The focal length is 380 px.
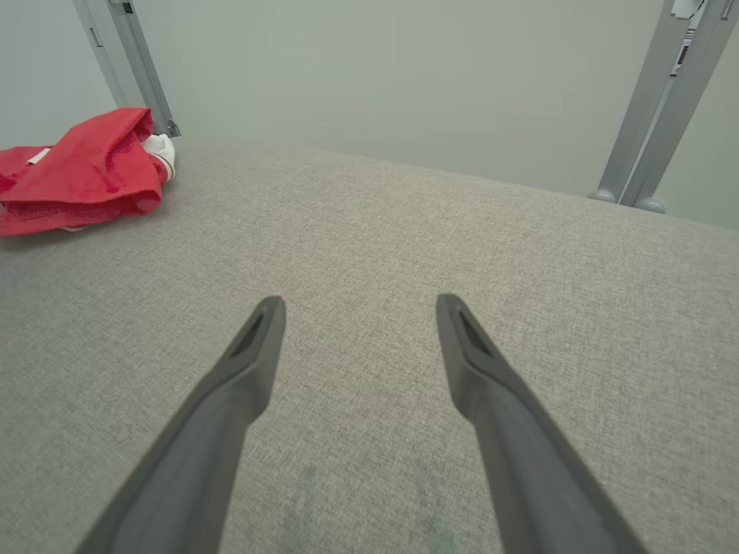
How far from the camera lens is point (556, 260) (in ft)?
0.845

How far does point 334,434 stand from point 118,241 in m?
0.245

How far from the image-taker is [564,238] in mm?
280

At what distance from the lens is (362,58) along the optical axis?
632 millimetres

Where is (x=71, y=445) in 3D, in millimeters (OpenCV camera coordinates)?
(-148, 84, 175)

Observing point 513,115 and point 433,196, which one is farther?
point 513,115

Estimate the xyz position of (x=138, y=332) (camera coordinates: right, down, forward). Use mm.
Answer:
(-140, 34, 221)

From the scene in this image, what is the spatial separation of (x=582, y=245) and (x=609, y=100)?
37.1 cm

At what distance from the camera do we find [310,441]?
0.170 meters

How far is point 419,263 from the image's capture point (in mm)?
257

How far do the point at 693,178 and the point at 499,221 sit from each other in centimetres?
42.3

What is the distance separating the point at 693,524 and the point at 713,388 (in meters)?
0.071

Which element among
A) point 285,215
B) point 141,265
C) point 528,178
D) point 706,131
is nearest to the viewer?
point 141,265

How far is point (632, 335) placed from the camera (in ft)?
0.681

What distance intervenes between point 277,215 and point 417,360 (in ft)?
0.581

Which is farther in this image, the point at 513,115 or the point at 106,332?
the point at 513,115

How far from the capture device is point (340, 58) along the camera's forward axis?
649mm

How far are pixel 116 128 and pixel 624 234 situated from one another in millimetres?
425

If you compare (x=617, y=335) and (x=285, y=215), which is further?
(x=285, y=215)

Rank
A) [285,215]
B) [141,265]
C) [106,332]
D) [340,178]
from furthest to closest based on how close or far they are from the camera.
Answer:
[340,178] → [285,215] → [141,265] → [106,332]

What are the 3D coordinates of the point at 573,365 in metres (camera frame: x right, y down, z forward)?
(0.102, 0.044, 0.194)

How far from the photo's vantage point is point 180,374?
199mm

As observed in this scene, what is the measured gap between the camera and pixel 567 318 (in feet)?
0.713
